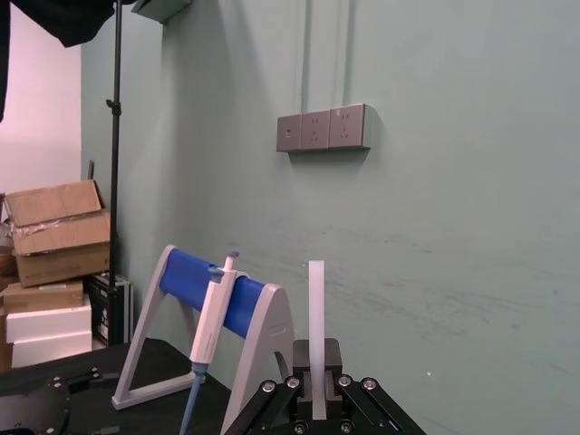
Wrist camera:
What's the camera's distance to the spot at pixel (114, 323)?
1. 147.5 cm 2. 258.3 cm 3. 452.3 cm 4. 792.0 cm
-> 1
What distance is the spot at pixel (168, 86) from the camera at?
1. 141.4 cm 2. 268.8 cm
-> 1
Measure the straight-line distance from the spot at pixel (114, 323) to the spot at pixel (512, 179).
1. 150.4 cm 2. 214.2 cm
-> 1
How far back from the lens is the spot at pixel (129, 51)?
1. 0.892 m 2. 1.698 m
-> 2
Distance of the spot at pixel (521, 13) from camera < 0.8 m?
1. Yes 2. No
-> 1
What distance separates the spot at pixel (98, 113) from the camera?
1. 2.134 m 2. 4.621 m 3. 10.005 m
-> 1
